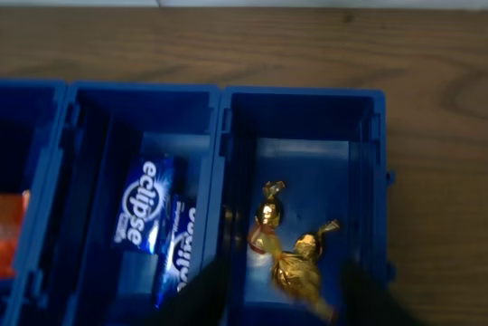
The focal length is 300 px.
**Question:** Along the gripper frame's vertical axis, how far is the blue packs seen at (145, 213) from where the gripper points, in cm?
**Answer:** 6.3 cm down

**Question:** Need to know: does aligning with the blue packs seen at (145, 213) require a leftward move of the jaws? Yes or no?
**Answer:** Yes

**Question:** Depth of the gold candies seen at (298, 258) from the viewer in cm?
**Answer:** 22.8 cm

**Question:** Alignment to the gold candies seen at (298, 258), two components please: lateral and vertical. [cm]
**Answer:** 0.7 cm to the right, 9.7 cm down

